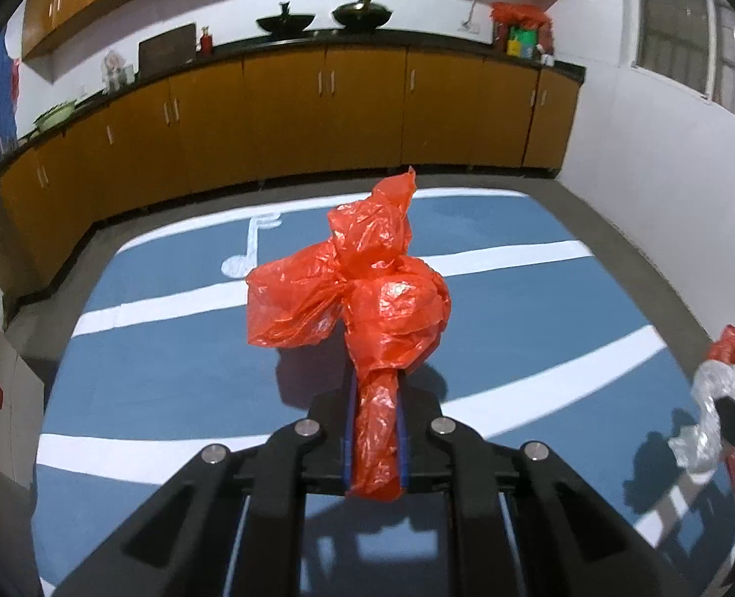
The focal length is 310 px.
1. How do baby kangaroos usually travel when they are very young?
They ride in their mother's pouch.
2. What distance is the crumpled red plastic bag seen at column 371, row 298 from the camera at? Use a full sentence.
The depth of the crumpled red plastic bag seen at column 371, row 298 is 0.11 m.
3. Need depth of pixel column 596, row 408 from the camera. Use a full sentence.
Pixel column 596, row 408 lies at roughly 0.15 m from the camera.
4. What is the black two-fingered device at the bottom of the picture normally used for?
It is used to grasp and hold things.
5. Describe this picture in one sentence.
A black gripper holds a crumpled red bag above a blue surface with white stripes, with a row of brown cabinets and a dark countertop behind it.
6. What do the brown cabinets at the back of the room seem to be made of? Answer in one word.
Wood
